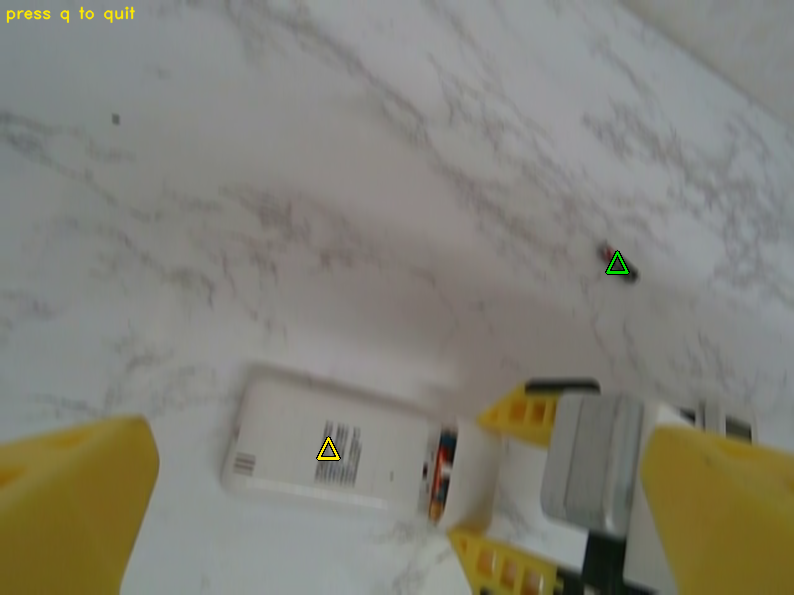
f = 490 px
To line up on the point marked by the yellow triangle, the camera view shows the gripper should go down.
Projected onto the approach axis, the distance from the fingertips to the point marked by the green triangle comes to 10.9 inches.
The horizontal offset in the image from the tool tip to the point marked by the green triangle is 6.6 inches right.
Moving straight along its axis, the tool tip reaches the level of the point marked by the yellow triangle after 3.6 inches.
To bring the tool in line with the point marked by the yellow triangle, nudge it left.
